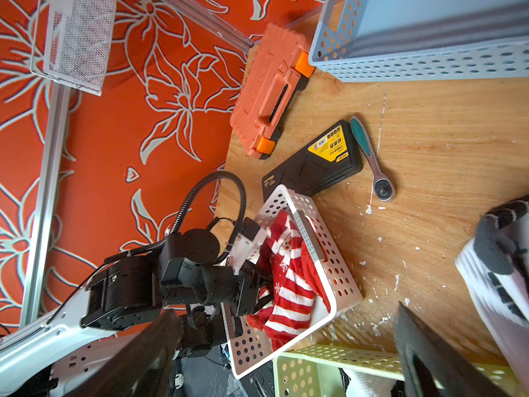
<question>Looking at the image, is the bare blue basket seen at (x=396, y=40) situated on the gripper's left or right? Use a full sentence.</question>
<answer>Measured against the claw, the bare blue basket seen at (x=396, y=40) lies right.</answer>
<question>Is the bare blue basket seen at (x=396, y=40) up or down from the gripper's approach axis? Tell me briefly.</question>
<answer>You'd move up.</answer>
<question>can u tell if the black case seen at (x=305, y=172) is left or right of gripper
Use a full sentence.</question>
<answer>Relative to the end effector, the black case seen at (x=305, y=172) falls on the right.</answer>
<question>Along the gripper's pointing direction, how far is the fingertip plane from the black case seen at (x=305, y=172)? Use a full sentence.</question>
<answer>The approach depth from the fingertips to the black case seen at (x=305, y=172) is about 13.4 inches.</answer>
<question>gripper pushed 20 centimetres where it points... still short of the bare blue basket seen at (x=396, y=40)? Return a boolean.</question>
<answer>true</answer>
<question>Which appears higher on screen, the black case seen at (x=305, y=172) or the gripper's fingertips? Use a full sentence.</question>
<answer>In the image, the black case seen at (x=305, y=172) appears higher than the gripper's fingertips.</answer>
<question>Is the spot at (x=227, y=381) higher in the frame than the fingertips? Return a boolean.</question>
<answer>False.</answer>
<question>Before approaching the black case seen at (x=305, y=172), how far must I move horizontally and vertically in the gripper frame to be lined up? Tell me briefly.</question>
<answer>Shift 1.3 inches right and 2.8 inches down.</answer>
